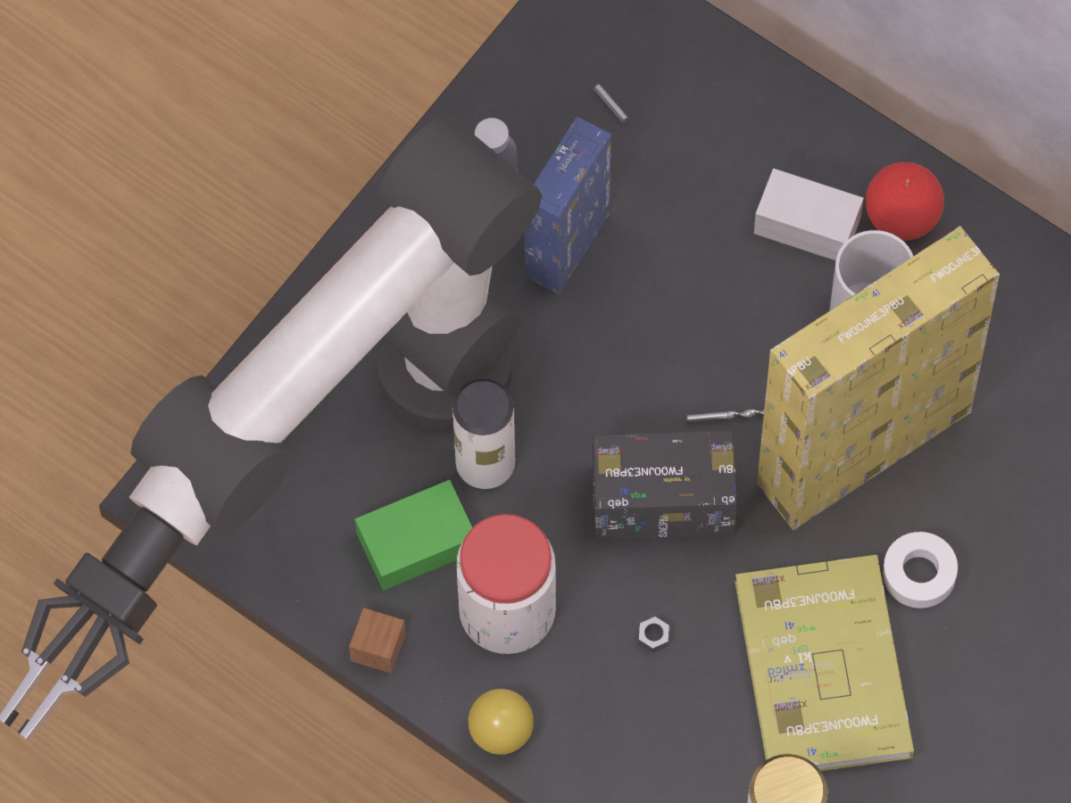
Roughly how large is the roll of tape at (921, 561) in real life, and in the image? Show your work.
Physical size: about 6.9 cm
Edges: (912, 607), (927, 532)
Size in pixels = sqrt((927 - 912)^2 + (607 - 532)^2) = 76 px
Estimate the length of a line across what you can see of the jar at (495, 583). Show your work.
Physical size: about 8.3 cm
Edges: (458, 584), (555, 582)
Size in pixels = sqrt((555 - 458)^2 + (584 - 582)^2) = 97 px
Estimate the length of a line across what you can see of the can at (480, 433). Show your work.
Physical size: about 5.1 cm
Edges: (454, 434), (513, 433)
Size in pixels = sqrt((513 - 454)^2 + (434 - 433)^2) = 59 px
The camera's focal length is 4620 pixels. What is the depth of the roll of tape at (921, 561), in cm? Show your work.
Distance from the camera = focal length * physical size / size in pixels = 4620 * 6.9 / 76 = 419.4 cm
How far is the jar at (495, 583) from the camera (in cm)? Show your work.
Distance from the camera = focal length * physical size / size in pixels = 4620 * 8.3 / 97 = 395.3 cm
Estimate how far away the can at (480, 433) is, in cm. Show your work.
Distance from the camera = focal length * physical size / size in pixels = 4620 * 5.1 / 59 = 399.4 cm
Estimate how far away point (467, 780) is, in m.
4.759
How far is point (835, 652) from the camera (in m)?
4.039
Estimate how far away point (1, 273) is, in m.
4.987
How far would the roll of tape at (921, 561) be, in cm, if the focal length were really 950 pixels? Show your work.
Distance from the camera = focal length * physical size / size in pixels = 950 * 6.9 / 76 = 86.2 cm
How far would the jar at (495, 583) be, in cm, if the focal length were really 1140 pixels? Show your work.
Distance from the camera = focal length * physical size / size in pixels = 1140 * 8.3 / 97 = 97.5 cm
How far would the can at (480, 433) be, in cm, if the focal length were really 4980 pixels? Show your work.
Distance from the camera = focal length * physical size / size in pixels = 4980 * 5.1 / 59 = 430.5 cm
